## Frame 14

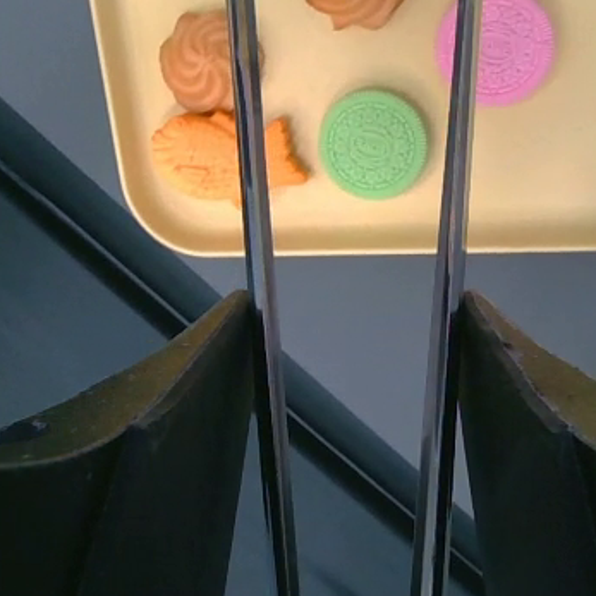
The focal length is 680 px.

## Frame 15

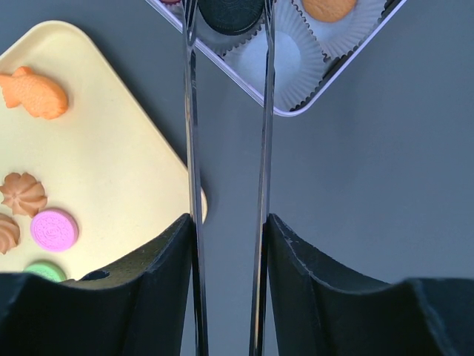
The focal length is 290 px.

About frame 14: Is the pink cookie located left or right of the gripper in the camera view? right
